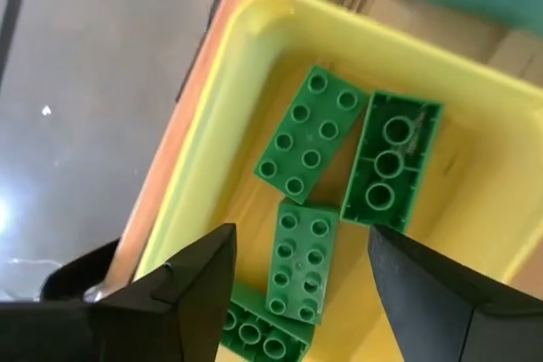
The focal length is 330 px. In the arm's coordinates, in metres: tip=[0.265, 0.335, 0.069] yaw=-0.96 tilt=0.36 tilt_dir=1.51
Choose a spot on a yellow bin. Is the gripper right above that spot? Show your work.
Yellow bin: at (512, 160)
Spot straight below the gripper: (332, 208)
Gap right in the image ~ 0.077 m
Gap up in the image ~ 0.025 m
Image right, in the arm's axes = (cos(yaw), sin(yaw)) = (cos(-0.96), sin(-0.96)) = (0.574, -0.819)
Image up, in the arm's axes = (-sin(yaw), cos(yaw)) = (0.819, 0.574)
Move = gap right * image right + gap up * image up = 0.077 * (0.574, -0.819) + 0.025 * (0.819, 0.574) = (0.065, -0.049) m
New position = tip + move = (0.265, 0.335) + (0.065, -0.049) = (0.330, 0.286) m
Distance to move = sqrt(0.065**2 + (-0.049)**2) = 0.081 m
Lined up (within 0.02 m)? 0.081 >= 0.02, so no
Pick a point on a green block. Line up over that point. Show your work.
Green block: at (329, 102)
Spot straight below the gripper: (332, 208)
Gap right in the image ~ -0.002 m
Gap up in the image ~ 0.051 m
Image right, in the arm's axes = (cos(yaw), sin(yaw)) = (cos(-0.96), sin(-0.96)) = (0.574, -0.819)
Image up, in the arm's axes = (-sin(yaw), cos(yaw)) = (0.819, 0.574)
Move = gap right * image right + gap up * image up = -0.002 * (0.574, -0.819) + 0.051 * (0.819, 0.574) = (0.041, 0.031) m
New position = tip + move = (0.265, 0.335) + (0.041, 0.031) = (0.306, 0.366) m
Distance to move = sqrt(0.041**2 + 0.031**2) = 0.051 m
Lined up before the move (within 0.02 m)? 0.051 >= 0.02, so no
